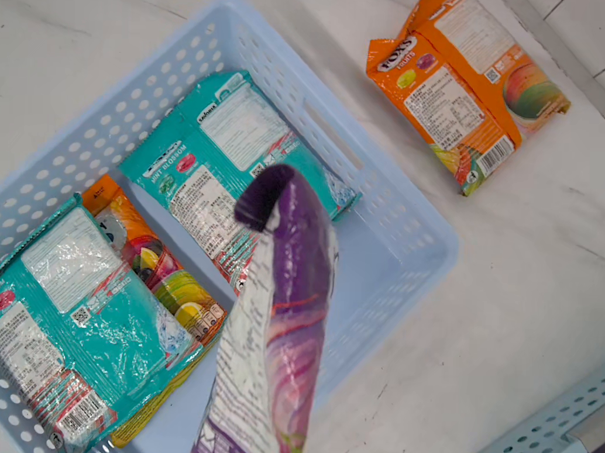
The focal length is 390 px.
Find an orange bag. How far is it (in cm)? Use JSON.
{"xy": [455, 72], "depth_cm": 35.7}
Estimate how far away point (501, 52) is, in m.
0.364
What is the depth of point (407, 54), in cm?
35.8
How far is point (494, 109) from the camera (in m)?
0.354
